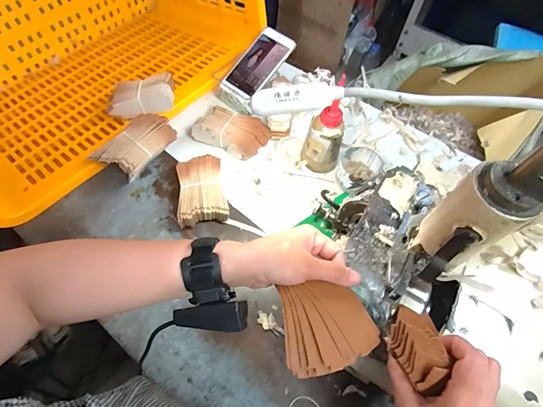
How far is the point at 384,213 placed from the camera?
0.395m

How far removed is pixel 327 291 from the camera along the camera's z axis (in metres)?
0.318

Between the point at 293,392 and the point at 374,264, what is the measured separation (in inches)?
7.99

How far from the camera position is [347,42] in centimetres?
164.4

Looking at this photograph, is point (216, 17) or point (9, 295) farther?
point (216, 17)

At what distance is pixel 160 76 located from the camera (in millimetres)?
592

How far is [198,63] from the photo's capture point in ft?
2.278

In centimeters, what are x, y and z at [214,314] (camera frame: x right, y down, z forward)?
(-5.5, 10.7, 31.8)

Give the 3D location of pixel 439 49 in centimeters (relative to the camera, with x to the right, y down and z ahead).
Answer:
(46.7, -42.7, 91.1)

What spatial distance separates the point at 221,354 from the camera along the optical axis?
0.441 meters

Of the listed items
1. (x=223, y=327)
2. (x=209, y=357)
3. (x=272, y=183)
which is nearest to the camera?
(x=223, y=327)

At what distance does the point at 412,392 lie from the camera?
29.0 cm

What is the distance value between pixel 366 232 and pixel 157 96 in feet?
1.420

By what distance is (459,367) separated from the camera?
0.872ft

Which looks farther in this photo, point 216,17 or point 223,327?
point 216,17

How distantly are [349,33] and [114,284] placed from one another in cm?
167.7

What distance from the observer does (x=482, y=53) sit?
3.023 feet

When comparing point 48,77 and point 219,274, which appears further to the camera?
point 48,77

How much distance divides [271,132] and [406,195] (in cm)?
27.7

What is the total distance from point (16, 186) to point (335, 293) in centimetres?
51.3

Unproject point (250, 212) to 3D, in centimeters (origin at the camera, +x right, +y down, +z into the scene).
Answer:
(-3.6, 1.5, 54.8)

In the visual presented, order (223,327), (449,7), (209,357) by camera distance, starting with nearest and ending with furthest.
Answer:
(223,327) < (209,357) < (449,7)

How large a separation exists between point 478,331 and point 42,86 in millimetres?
875
